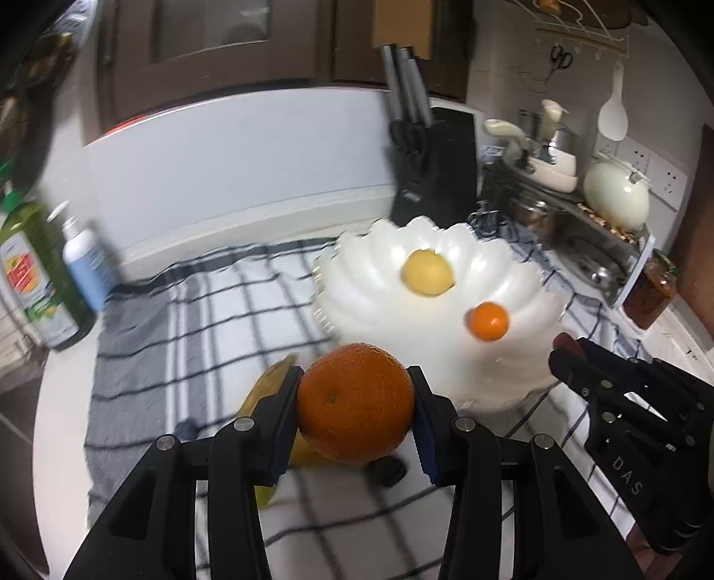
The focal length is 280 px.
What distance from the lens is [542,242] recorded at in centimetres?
46.8

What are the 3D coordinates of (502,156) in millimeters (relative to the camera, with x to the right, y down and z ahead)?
(334, -331, 488)

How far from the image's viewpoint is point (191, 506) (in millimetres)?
53

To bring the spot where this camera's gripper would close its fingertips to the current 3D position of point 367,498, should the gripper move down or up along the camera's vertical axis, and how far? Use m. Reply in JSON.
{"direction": "down", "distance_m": 0.117}

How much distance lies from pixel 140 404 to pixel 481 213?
0.630m

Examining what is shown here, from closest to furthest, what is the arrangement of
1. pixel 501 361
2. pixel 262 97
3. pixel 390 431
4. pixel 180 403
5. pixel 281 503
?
pixel 390 431 → pixel 281 503 → pixel 180 403 → pixel 501 361 → pixel 262 97

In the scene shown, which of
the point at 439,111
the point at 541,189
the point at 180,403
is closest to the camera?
the point at 180,403

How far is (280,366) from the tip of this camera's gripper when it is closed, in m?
0.134

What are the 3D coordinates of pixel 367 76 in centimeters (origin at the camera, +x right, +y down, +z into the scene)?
(2.6, -42.9, 38.9)

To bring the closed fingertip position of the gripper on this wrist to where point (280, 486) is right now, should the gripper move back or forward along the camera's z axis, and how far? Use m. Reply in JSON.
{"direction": "forward", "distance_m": 0.047}

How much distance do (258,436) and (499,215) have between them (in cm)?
54.7

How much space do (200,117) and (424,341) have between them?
0.420 metres

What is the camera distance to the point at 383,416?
8.6 centimetres

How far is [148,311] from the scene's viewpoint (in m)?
0.301

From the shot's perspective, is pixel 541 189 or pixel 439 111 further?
pixel 541 189

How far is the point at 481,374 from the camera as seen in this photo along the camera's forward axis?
0.255 meters

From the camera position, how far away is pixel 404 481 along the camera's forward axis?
0.186 metres

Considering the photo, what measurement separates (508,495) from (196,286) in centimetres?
44.5

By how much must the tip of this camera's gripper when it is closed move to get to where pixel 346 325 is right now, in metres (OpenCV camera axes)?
(-0.008, -0.012, 0.145)

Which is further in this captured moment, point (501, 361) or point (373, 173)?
point (373, 173)

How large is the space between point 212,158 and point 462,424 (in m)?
0.428

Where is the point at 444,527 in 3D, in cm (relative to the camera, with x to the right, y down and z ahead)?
(7.1, 17.5, 15.3)

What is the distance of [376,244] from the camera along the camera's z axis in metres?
0.352

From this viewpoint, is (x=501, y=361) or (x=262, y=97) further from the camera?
(x=262, y=97)

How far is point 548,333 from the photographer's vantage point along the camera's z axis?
0.822 feet

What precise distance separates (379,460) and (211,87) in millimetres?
507

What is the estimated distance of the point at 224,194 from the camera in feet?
1.212
